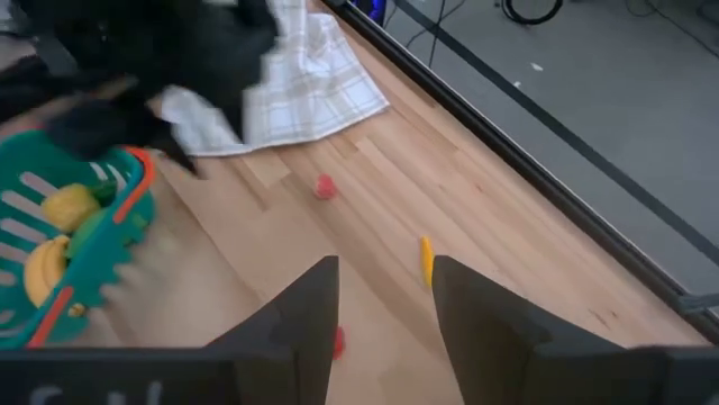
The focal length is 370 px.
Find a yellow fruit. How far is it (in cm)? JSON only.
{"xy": [71, 204], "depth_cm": 41.6}
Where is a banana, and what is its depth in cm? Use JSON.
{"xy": [46, 263], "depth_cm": 39.2}
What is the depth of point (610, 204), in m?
1.48
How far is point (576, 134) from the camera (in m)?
1.62
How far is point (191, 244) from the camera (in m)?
0.45
